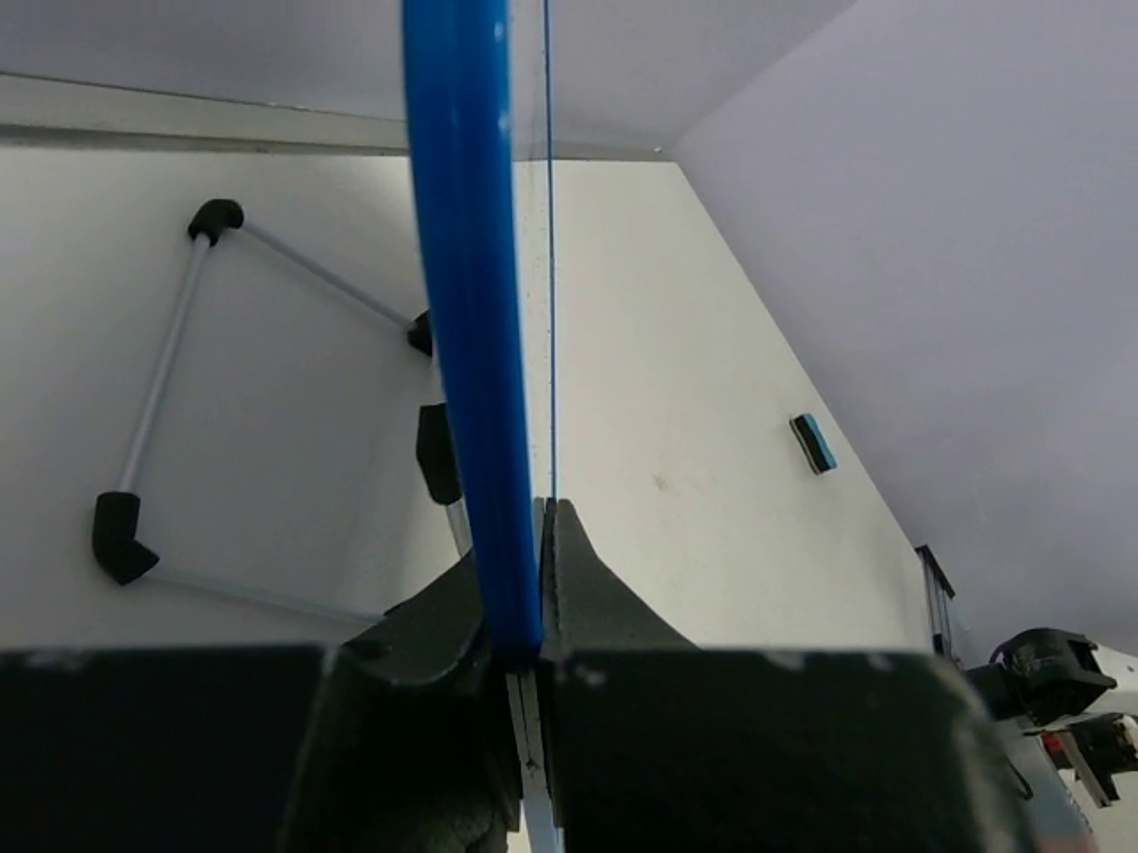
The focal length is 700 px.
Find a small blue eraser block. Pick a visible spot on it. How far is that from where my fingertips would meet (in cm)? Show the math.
Where the fingertips would meet: at (541, 515), depth ≈ 14.9 cm
Small blue eraser block: at (813, 441), depth ≈ 80.9 cm
Forward = object depth - fingertip depth = 80.9 - 14.9 = 66.0 cm
Right of the fingertips ≈ 29.2 cm
Down from the fingertips ≈ -0.9 cm
Distance = sqrt(forward^2 + right^2 + down^2) = sqrt(66.0^2 + 29.2^2 + (-0.9)^2) = 72.2 cm
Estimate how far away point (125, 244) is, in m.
0.24
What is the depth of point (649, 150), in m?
0.99
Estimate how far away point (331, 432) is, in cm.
27.5
